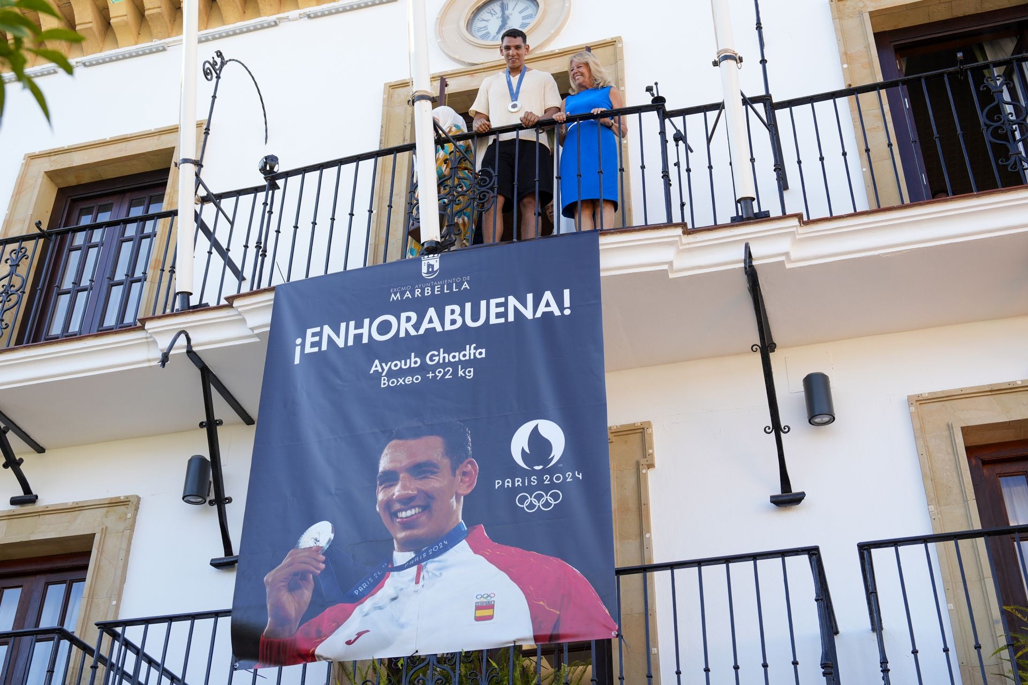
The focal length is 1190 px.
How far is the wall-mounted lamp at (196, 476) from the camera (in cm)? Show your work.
Edge pixels: (201, 455), (194, 504)
Physical span ~ 29.0 cm
Span in pixels = sqrt((201 - 194)**2 + (504 - 455)**2) = 49 px
Distance from the camera = focal length * physical span / span in pixels = 1190 * 29.0 / 49 = 704.3 cm
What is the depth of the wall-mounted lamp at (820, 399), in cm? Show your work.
Edge pixels: (814, 372), (822, 425)
Physical span ~ 27.9 cm
Span in pixels = sqrt((822 - 814)**2 + (425 - 372)**2) = 54 px
Distance from the camera = focal length * physical span / span in pixels = 1190 * 27.9 / 54 = 614.8 cm
